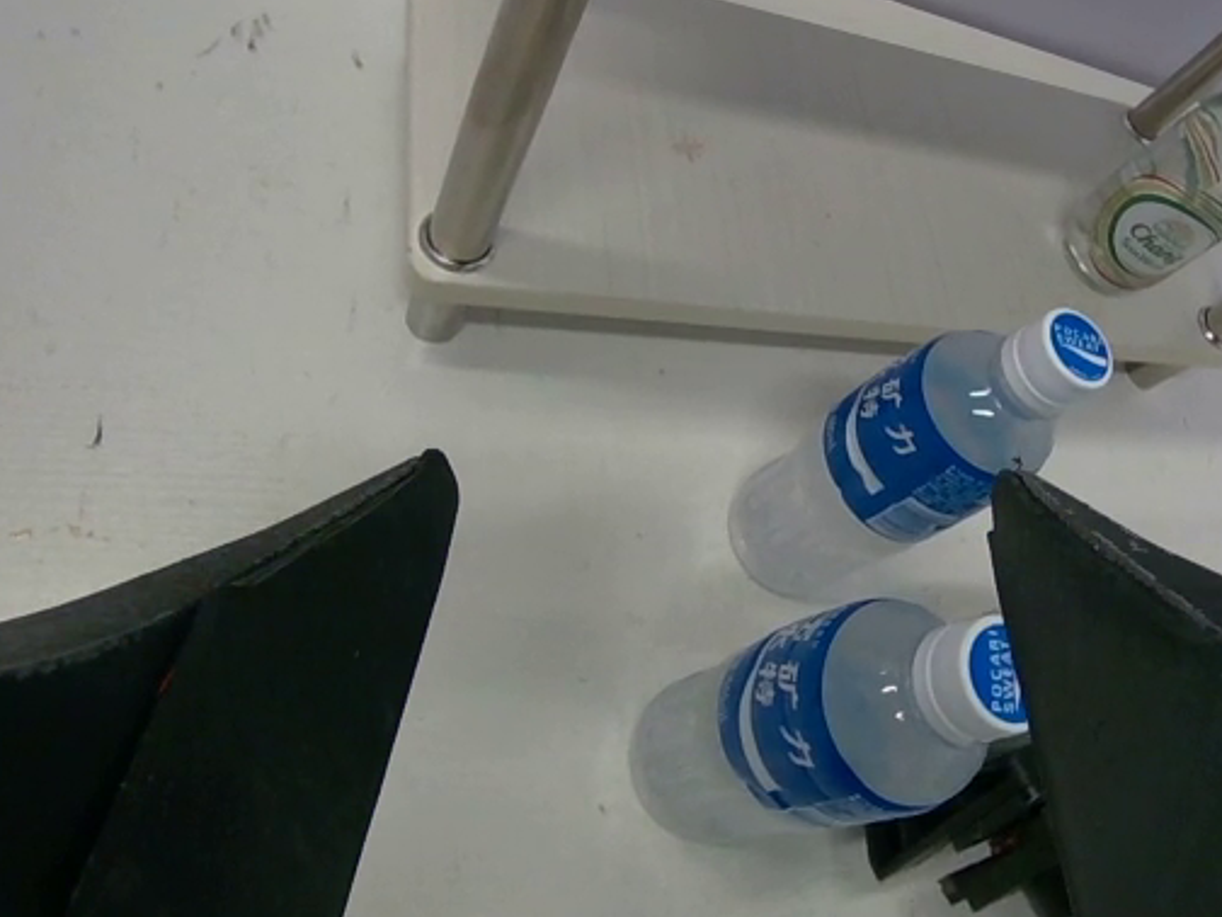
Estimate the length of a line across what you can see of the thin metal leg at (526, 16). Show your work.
True size ≈ 2.2 cm
Edge pixels: (501, 7), (572, 33)
Size in pixels = sqrt((572 - 501)^2 + (33 - 7)^2) = 76 px
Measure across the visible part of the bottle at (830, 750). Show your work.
True size ≈ 6.0 cm
Edge pixels: (799, 621), (848, 824)
Size in pixels = sqrt((848 - 799)^2 + (824 - 621)^2) = 209 px
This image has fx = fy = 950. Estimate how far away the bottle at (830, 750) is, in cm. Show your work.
Depth = focal length * true size / size in pixels = 950 * 6.0 / 209 = 27.3 cm
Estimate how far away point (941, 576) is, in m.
0.50
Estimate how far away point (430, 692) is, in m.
0.37
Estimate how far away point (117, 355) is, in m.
0.37
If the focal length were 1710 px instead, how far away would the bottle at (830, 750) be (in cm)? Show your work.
Depth = focal length * true size / size in pixels = 1710 * 6.0 / 209 = 49.1 cm
